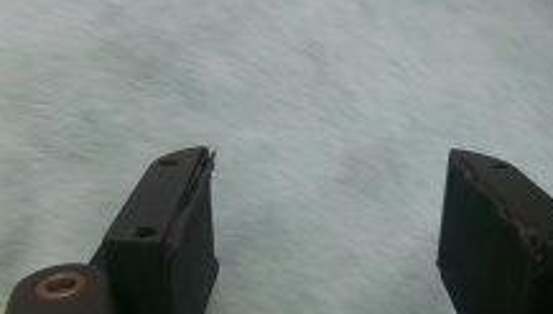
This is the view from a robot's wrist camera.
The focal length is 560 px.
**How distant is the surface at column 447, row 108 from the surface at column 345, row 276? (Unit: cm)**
My estimate is 6.0 cm.

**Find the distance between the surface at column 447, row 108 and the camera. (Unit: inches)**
6.1 in.

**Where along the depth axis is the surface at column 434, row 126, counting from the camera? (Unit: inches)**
The camera is 5.9 in from the surface at column 434, row 126.

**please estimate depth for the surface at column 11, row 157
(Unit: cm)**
12.5 cm from the camera.

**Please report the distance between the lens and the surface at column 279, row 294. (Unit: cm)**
The surface at column 279, row 294 sits about 12.0 cm away.

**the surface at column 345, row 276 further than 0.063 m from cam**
yes

